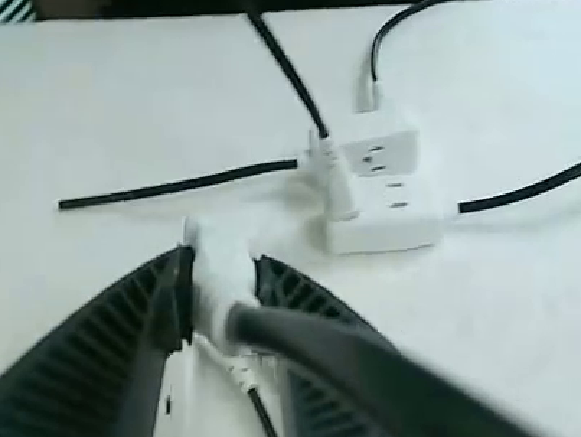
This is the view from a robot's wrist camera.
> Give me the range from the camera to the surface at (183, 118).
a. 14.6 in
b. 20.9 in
a. 14.6 in
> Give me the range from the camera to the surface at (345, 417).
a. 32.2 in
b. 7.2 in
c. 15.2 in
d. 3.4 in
d. 3.4 in
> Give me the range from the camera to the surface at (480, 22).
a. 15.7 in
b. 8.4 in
a. 15.7 in
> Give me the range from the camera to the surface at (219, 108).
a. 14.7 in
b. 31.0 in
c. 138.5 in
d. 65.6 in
a. 14.7 in
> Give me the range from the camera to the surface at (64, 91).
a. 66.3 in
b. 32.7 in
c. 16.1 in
c. 16.1 in
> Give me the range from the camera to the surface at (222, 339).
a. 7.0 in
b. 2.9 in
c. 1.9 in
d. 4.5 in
d. 4.5 in
